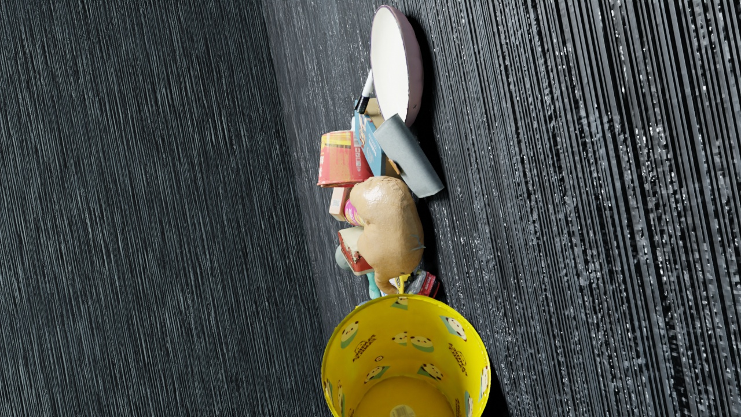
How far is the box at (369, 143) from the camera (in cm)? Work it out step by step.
Endpoints: (369, 98), (401, 178)
True size: about 15.5 cm
Apparent size = sqrt((401 - 369)^2 + (178 - 98)^2) = 86 px
Focal length: about 530 px
Distance from the camera = focal length * true size / apparent size = 530 * 15.5 / 86 = 95.5 cm
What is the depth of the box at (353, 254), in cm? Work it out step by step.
Endpoints: (349, 227), (360, 275)
True size: about 11.3 cm
Apparent size = sqrt((360 - 349)^2 + (275 - 227)^2) = 49 px
Distance from the camera = focal length * true size / apparent size = 530 * 11.3 / 49 = 122.2 cm
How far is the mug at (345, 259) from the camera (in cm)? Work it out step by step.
Endpoints: (348, 228), (342, 269)
True size: about 10.8 cm
Apparent size = sqrt((348 - 342)^2 + (269 - 228)^2) = 41 px
Distance from the camera = focal length * true size / apparent size = 530 * 10.8 / 41 = 139.6 cm
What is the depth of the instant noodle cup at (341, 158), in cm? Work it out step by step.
Endpoints: (344, 130), (344, 187)
True size: about 11.9 cm
Apparent size = 187 - 130 = 57 px
Distance from the camera = focal length * true size / apparent size = 530 * 11.9 / 57 = 110.6 cm
